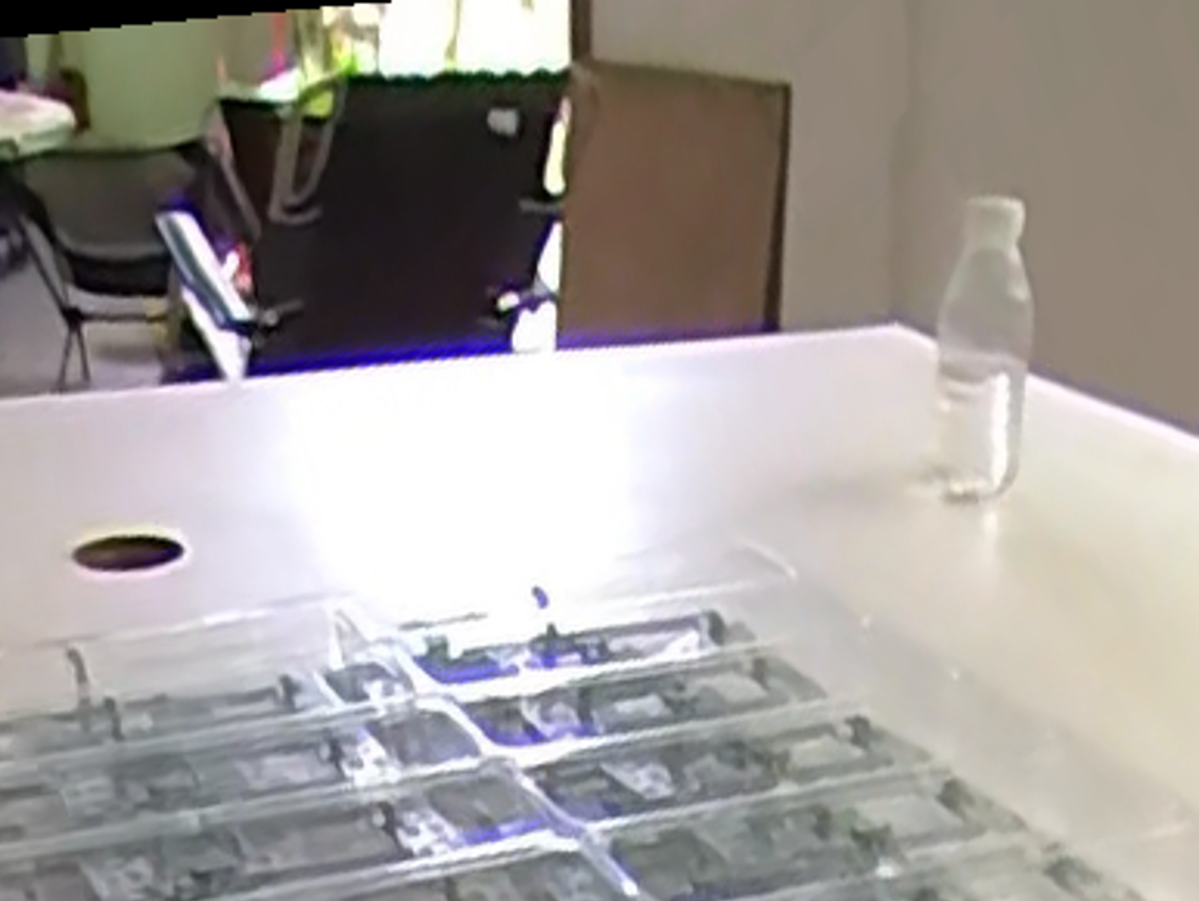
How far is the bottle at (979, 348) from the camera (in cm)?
108.3
